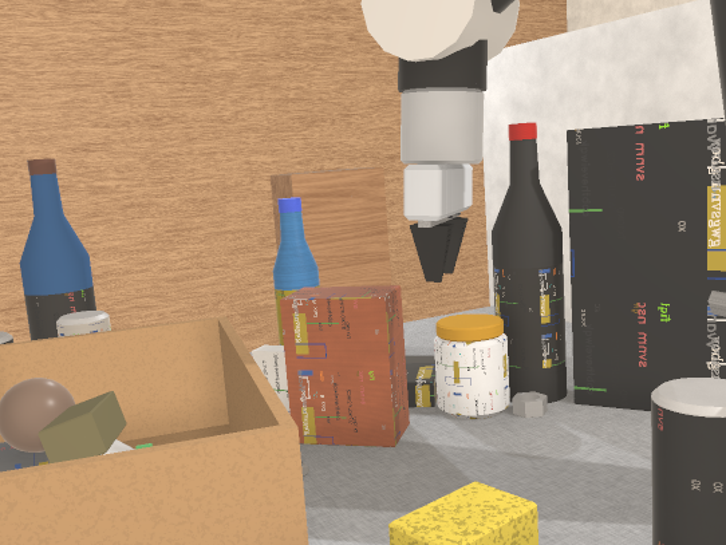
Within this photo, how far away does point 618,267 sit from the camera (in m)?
0.777

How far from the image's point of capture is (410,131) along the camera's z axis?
0.636m

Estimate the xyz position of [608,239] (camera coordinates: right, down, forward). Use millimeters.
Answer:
(249, -34, 777)

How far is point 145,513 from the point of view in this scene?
0.447 metres

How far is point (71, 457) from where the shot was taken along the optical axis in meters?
0.500

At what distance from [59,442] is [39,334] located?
419mm

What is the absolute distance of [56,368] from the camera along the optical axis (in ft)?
2.547

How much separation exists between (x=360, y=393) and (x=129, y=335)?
250 mm

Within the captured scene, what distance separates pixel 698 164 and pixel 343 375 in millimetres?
392

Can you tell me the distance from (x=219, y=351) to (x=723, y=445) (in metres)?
0.525

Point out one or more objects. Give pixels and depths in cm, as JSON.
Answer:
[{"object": "can", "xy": [706, 489], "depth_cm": 44.9}, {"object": "box", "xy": [652, 260], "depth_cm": 75.9}, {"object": "ball", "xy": [31, 411], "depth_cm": 56.4}]

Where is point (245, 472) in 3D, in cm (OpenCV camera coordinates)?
(-7.0, 12.0, 46.1)

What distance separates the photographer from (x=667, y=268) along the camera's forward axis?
0.754m

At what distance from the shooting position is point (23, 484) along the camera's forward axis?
42.5 centimetres

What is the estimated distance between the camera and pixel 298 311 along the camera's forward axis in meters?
0.744
